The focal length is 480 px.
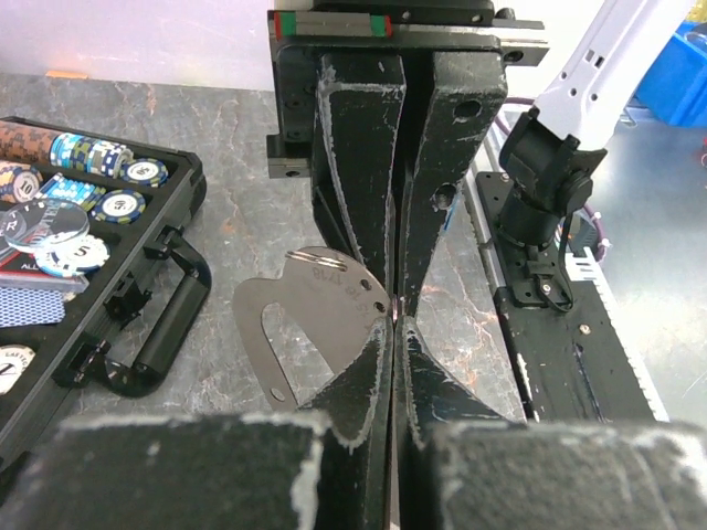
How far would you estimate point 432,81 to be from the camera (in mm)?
125

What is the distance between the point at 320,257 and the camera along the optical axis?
0.158 metres

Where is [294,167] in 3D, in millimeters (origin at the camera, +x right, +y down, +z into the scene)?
(-24, -41, 203)

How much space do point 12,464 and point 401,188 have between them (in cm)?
31.8

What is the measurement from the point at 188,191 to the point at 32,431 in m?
0.233

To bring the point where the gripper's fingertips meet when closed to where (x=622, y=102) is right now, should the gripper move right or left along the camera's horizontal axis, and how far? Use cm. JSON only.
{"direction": "right", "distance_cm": 21.2}

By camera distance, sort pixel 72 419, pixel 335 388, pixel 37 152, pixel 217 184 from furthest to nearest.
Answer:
pixel 217 184, pixel 37 152, pixel 72 419, pixel 335 388

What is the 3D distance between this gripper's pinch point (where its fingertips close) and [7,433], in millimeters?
286

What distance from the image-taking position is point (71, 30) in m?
0.646

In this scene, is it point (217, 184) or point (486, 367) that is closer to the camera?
point (486, 367)

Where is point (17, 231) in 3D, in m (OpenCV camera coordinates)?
(-0.258, -0.026, 0.394)

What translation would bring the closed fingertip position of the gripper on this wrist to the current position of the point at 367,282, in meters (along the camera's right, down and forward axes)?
(-0.008, -0.013, 0.009)

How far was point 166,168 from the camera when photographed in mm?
486

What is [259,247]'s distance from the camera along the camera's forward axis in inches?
19.35

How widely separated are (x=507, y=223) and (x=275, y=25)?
1.393 ft

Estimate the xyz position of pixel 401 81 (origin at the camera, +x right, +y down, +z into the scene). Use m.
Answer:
(0.012, -0.047, 0.121)

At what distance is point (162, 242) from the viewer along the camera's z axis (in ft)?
1.386

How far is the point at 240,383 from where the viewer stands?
0.400m

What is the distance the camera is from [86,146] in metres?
0.460

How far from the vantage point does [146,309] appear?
1.422ft

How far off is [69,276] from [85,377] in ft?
0.288

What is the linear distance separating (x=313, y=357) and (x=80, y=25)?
0.544m

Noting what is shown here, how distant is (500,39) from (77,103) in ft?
2.046

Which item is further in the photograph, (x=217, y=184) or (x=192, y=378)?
(x=217, y=184)

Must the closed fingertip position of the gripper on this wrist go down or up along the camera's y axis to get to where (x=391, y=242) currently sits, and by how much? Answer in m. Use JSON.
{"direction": "up", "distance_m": 0.027}

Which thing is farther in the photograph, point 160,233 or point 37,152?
point 37,152

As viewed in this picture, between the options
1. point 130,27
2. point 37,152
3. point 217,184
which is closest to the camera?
point 37,152
